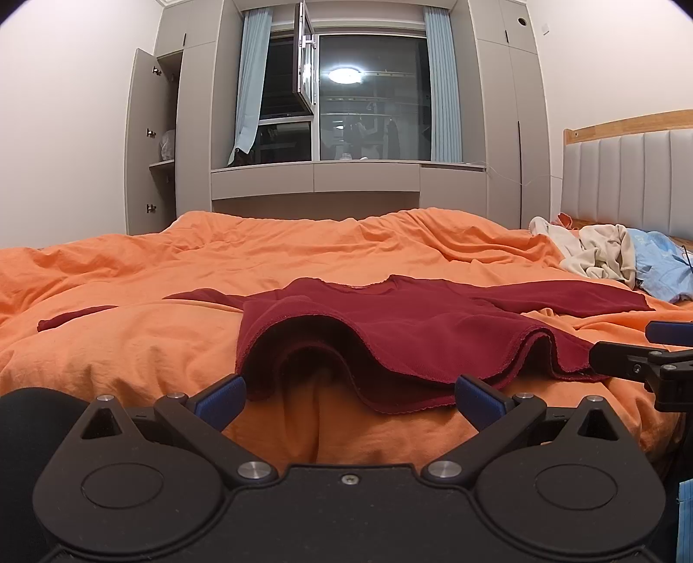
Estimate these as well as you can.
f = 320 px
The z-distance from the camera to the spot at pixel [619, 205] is 104.1 cm.
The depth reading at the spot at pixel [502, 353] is 20.6 cm.
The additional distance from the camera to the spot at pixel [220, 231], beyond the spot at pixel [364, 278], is 56.6 cm.
